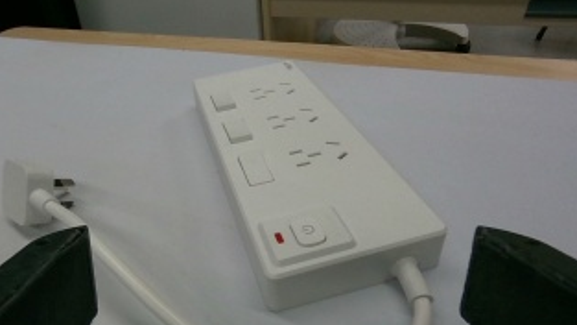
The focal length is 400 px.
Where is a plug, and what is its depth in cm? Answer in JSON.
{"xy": [28, 178], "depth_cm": 22.3}
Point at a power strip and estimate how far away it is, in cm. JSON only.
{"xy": [334, 218], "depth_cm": 18.8}
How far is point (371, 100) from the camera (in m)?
0.317
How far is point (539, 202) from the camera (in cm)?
21.7
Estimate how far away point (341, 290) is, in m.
0.185
